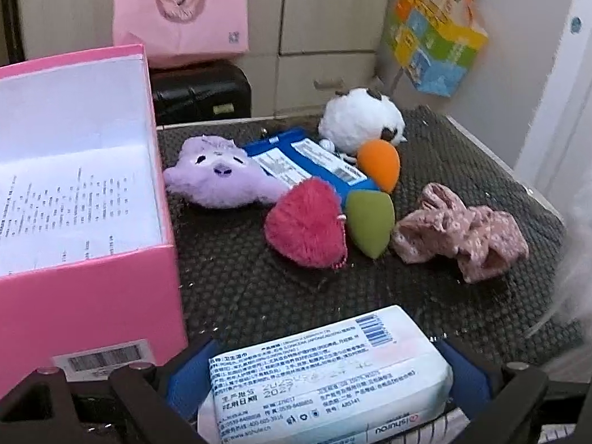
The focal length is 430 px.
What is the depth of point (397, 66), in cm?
123.0
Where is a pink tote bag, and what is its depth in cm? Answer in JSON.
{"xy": [181, 11], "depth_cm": 82.3}
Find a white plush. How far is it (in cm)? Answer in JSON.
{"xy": [362, 122], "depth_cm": 40.5}
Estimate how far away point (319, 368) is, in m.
0.13
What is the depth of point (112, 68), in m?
0.34
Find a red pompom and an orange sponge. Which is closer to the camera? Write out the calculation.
Red pompom: pixel (309, 223), depth: about 29.5 cm
Orange sponge: pixel (379, 164), depth: about 38.5 cm
Depths: 29.5 < 38.5
Closer to the camera: red pompom
